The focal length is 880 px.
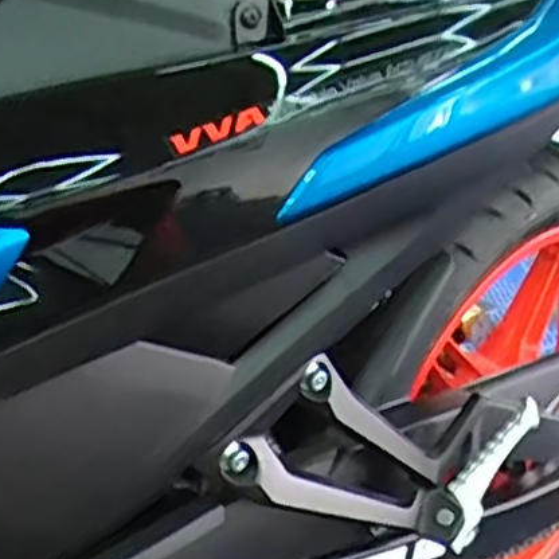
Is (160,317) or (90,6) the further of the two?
(160,317)

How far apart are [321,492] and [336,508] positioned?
0.02 metres

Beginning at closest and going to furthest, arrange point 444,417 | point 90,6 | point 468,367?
point 90,6, point 444,417, point 468,367

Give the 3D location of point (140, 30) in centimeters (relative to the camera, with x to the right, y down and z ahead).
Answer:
(-7.2, -12.9, 45.0)

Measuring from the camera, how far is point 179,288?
50.4 centimetres

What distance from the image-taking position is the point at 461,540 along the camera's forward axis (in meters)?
0.62

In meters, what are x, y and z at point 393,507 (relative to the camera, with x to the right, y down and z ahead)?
(0.077, 0.155, 0.603)

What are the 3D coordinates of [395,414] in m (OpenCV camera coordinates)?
(0.089, 0.104, 0.680)

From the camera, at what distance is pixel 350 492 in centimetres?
58.1

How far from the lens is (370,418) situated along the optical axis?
1.897ft

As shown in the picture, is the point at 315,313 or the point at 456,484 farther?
the point at 456,484

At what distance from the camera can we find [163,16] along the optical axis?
0.45m

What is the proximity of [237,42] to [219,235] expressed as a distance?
0.23m

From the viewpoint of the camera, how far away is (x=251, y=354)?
52.0 cm

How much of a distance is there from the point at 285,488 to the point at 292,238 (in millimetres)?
161

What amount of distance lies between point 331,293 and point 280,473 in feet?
0.40

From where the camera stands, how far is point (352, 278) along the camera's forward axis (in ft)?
1.68

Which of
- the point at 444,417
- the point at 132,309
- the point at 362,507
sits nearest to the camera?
the point at 132,309

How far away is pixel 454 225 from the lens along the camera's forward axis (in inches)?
28.64

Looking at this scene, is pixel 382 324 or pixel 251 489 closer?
pixel 251 489

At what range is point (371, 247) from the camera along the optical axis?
519 mm

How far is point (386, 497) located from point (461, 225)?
0.808 ft

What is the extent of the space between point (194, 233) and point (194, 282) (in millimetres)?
183
